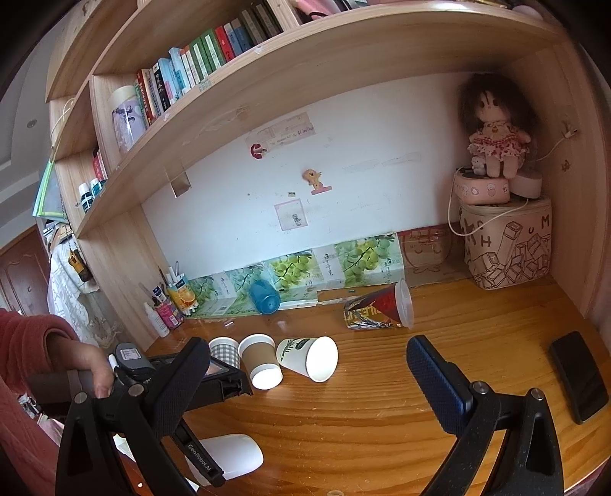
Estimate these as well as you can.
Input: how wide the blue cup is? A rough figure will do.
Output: roughly 7cm
